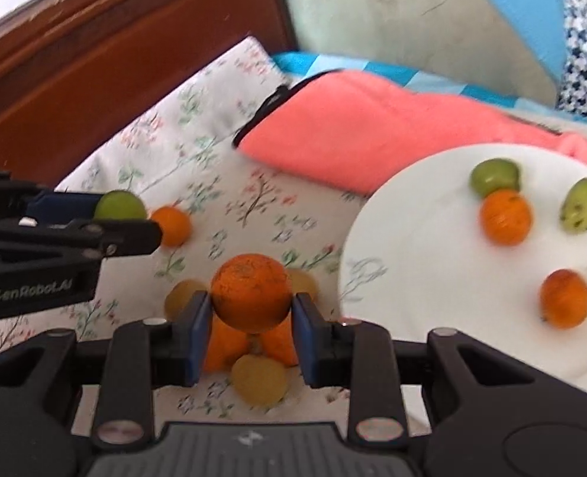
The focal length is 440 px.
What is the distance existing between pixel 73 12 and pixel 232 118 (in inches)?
7.23

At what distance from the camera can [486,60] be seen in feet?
1.189

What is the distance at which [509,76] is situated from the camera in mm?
357

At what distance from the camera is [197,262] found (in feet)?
0.985

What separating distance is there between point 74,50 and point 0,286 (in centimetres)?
28.7

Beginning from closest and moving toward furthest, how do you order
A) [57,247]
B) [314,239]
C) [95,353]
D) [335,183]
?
1. [95,353]
2. [57,247]
3. [314,239]
4. [335,183]

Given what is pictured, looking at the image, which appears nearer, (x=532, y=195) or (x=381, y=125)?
(x=532, y=195)

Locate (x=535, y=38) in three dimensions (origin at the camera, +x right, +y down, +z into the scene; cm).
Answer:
(21.5, -16.5, 31.1)

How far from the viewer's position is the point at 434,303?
0.774 feet

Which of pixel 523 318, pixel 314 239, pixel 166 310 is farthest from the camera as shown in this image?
pixel 314 239

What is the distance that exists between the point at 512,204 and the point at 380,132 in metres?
0.116

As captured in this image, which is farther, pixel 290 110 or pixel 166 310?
pixel 290 110

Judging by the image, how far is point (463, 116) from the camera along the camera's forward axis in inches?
12.23

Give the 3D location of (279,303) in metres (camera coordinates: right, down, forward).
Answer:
(-0.004, 0.020, 0.138)

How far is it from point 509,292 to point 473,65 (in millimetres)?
250

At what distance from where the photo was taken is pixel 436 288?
0.242m

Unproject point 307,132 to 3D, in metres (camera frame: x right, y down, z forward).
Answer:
(0.011, -0.080, 0.328)

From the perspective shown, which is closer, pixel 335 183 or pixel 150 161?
pixel 335 183

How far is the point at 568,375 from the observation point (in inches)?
7.36

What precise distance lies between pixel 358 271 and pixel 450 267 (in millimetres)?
56

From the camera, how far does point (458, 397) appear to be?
0.225 feet

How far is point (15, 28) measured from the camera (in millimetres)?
262

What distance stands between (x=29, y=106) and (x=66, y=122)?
4.0 centimetres
